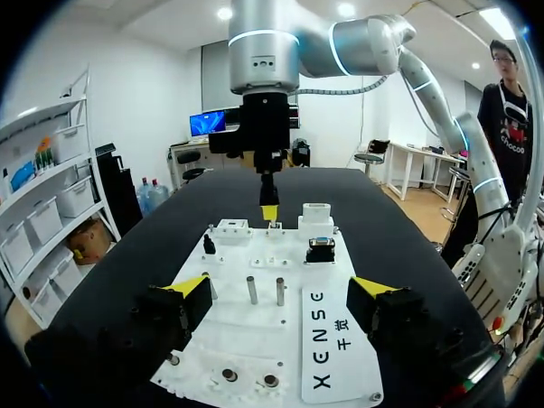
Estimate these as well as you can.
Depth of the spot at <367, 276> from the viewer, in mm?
~230 millimetres.
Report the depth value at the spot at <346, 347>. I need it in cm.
~13.4 centimetres.
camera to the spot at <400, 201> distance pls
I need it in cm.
~239.0 centimetres.
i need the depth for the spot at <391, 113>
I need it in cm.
~225.8 centimetres.
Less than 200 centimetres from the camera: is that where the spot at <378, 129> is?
No.
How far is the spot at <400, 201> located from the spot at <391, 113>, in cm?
~137.9 centimetres.
